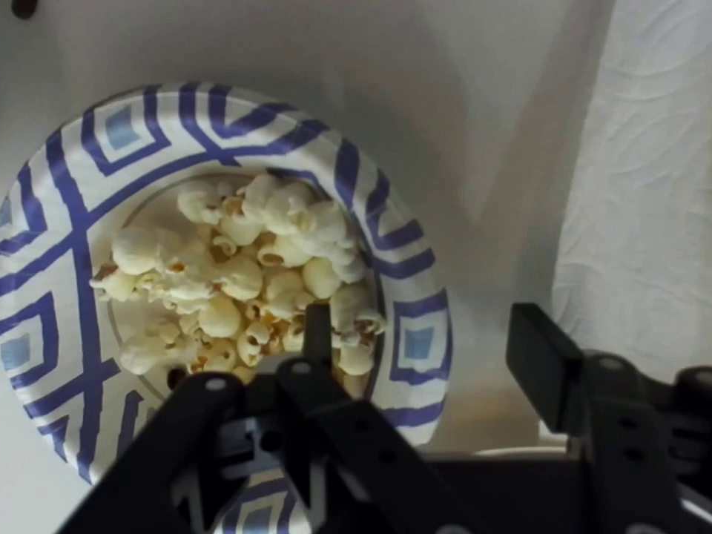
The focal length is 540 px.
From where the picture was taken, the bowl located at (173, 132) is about 0.150 m away.
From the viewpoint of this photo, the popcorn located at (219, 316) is 0.183 m away.
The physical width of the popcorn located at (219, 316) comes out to 0.014 m.
